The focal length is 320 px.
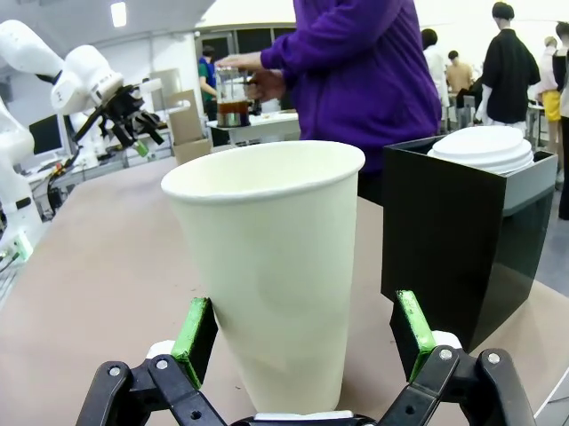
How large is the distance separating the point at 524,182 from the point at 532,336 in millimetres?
139

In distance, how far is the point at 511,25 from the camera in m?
1.64

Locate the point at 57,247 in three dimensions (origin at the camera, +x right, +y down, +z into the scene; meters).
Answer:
(-0.422, 0.050, 0.494)

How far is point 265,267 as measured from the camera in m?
0.10

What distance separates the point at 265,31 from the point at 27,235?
21.867 feet

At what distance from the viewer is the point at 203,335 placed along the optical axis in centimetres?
11.4

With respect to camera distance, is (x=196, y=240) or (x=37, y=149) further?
(x=37, y=149)

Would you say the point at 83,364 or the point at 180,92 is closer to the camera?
the point at 83,364

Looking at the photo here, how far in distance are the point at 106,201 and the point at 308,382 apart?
2.440 ft

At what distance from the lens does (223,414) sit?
7.51 inches

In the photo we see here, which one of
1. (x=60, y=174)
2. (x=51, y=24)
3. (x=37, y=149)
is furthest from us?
(x=51, y=24)

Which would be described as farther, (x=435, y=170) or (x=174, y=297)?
(x=174, y=297)

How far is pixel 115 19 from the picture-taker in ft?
12.20

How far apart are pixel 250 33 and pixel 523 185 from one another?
22.908 ft

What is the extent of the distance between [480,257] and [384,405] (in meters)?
0.12

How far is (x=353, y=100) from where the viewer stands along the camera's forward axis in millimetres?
628

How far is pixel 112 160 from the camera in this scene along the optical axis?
220.9 centimetres

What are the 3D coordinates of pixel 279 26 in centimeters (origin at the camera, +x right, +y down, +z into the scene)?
(-11.2, -415.8, 605.6)

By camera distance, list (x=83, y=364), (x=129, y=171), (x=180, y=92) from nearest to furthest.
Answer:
1. (x=83, y=364)
2. (x=180, y=92)
3. (x=129, y=171)

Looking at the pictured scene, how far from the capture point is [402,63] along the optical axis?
22.77 inches

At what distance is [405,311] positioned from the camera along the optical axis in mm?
114

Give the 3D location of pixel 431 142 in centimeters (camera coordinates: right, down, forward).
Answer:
(13.1, -6.9, 26.2)

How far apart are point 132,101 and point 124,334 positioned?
59.1 cm
